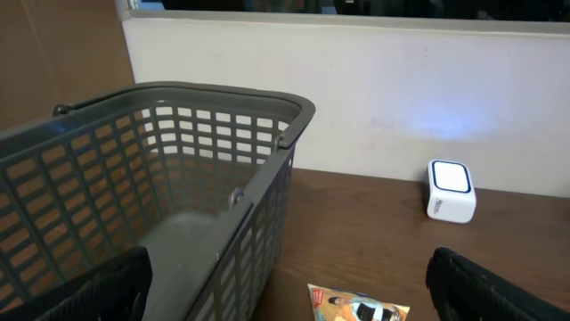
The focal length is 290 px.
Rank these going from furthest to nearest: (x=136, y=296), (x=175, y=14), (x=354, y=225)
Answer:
(x=175, y=14) > (x=354, y=225) > (x=136, y=296)

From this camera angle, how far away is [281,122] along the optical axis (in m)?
0.418

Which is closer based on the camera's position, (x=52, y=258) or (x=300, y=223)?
(x=52, y=258)

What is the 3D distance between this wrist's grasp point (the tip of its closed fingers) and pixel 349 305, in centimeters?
32.0

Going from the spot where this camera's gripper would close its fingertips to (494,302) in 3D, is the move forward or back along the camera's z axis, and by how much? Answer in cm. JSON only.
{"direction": "back", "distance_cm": 3.1}

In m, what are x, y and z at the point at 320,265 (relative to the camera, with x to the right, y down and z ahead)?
(0.058, 0.184, 0.510)

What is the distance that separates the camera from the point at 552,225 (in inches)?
23.90

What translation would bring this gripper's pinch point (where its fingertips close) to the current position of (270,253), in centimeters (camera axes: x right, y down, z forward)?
(-2.3, 9.2, 30.0)

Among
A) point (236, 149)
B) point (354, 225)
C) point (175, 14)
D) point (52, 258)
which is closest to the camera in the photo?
point (52, 258)

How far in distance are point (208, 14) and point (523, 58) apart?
27.12 inches

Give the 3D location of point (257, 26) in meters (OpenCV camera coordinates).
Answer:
(-0.067, -0.303, 0.648)

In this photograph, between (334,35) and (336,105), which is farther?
(336,105)

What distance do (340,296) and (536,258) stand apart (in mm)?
415

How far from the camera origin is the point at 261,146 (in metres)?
0.449

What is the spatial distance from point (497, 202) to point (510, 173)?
87 millimetres

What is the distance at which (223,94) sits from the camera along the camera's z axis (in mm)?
431

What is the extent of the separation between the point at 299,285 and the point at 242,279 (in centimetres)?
22.5

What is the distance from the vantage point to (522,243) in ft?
1.836

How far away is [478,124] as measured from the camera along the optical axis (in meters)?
0.657

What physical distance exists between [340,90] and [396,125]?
160 mm

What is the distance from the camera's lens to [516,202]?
674mm

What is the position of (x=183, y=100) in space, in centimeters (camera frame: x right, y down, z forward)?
(-16.2, -9.5, 45.2)

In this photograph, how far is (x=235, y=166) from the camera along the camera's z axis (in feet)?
1.599

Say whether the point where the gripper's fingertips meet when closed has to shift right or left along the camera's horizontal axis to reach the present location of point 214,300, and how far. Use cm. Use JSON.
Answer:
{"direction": "left", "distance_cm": 5.1}

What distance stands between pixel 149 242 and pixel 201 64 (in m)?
0.437

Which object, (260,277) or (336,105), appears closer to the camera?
(260,277)

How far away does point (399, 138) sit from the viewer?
710 mm
